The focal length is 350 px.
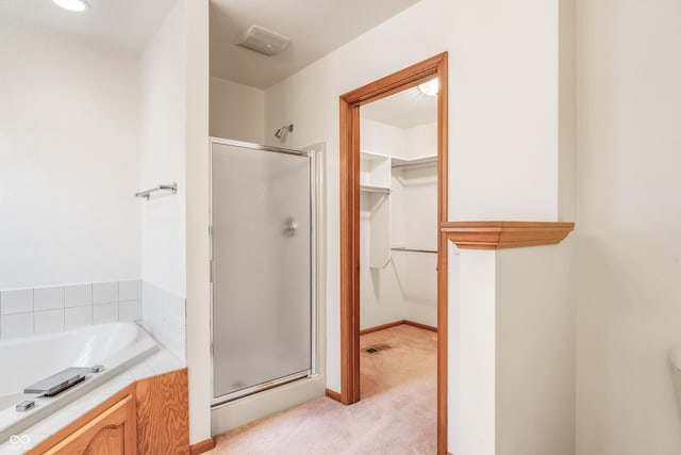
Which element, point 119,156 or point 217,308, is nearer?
point 217,308

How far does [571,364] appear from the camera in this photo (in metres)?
1.61

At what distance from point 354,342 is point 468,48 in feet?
6.19

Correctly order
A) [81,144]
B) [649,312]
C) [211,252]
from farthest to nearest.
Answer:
[81,144], [211,252], [649,312]

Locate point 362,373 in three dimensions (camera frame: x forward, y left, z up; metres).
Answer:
(2.96, -0.18, -1.22)

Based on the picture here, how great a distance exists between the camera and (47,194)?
2377 mm

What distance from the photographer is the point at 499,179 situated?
163cm

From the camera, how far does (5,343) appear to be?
2.16m

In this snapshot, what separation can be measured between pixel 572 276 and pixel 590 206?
1.08 ft

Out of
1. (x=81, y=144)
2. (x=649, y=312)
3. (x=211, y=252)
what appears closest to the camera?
(x=649, y=312)

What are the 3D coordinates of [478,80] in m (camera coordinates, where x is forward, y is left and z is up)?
(1.71, -0.67, 0.71)

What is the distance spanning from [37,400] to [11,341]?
48.5 inches

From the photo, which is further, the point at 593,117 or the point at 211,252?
the point at 211,252

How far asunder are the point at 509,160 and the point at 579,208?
408 mm

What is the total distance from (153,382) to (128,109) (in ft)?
6.59

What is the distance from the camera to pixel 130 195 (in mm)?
2662

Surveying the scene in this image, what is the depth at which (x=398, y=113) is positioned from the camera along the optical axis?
3.74m

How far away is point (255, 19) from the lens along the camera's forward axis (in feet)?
6.93

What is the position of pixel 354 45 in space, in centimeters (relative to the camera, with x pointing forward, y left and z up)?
(235, -10, 121)

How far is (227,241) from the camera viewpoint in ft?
7.06

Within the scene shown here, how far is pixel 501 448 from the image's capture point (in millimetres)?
1108

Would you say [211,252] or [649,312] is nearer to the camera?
[649,312]

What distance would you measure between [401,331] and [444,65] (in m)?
3.10
